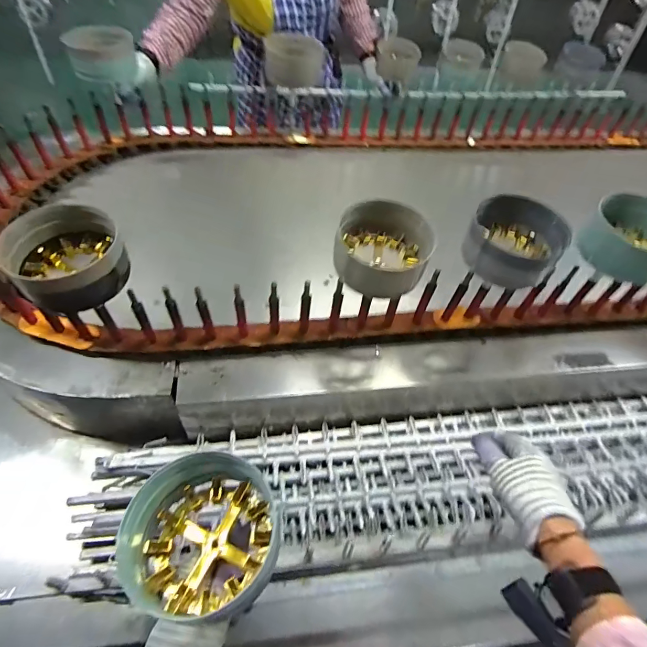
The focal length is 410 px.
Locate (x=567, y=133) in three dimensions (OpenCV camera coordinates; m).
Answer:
(0.728, -0.568, 1.219)

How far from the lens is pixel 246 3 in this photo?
118.4 cm

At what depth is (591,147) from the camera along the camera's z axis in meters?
1.257

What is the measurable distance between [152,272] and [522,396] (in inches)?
39.70

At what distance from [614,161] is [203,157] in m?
1.140

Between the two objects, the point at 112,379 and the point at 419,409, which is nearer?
the point at 112,379

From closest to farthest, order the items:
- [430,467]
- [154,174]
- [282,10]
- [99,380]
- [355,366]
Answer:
[99,380] → [430,467] → [355,366] → [154,174] → [282,10]

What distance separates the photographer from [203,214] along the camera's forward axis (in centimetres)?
118.2

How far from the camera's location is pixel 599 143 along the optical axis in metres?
1.246

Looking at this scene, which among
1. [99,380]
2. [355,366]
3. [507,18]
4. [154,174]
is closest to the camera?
[99,380]

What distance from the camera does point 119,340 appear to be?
0.679 m

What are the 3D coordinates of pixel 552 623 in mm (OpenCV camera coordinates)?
(216, 282, 384)

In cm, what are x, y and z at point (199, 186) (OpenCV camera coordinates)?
(-34.8, -38.3, 114.5)

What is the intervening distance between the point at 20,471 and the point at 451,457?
786mm

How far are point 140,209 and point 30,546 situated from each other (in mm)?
793

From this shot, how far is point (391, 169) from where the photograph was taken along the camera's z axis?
1.231m

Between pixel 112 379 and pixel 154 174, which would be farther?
pixel 154 174

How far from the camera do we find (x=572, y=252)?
2.241ft

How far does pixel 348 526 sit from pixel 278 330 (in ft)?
1.165

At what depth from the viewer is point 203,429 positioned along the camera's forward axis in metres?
0.743

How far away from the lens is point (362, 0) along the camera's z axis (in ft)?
4.428

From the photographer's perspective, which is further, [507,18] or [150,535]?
[507,18]

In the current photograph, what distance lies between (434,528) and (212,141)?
3.478 ft
